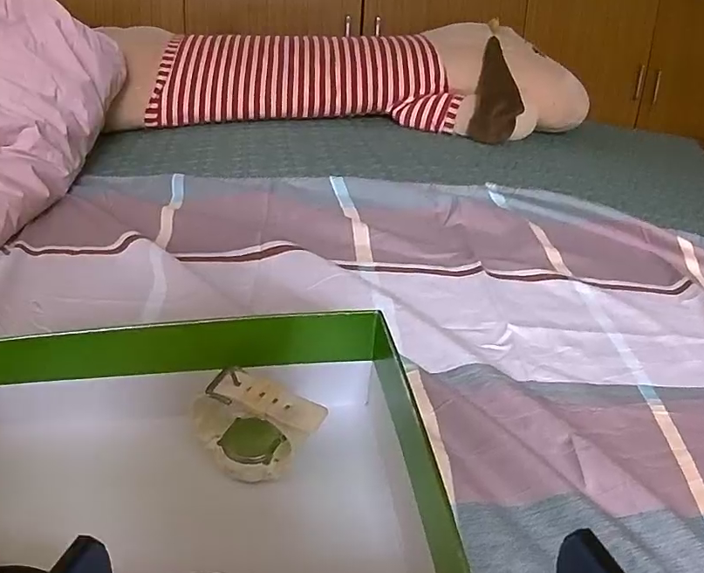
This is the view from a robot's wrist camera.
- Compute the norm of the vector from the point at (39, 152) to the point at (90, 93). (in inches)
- About 6.2 inches.
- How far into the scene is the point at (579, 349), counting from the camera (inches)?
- About 15.8 inches.
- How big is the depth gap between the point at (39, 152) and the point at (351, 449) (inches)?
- About 10.5 inches.
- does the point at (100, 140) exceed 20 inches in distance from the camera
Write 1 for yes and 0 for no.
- 1
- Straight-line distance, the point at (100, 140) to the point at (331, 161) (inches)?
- About 16.5 inches.
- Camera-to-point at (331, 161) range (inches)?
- About 29.5 inches.
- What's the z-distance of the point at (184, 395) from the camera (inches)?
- About 12.0 inches.
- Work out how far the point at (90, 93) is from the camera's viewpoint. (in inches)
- About 26.7 inches.
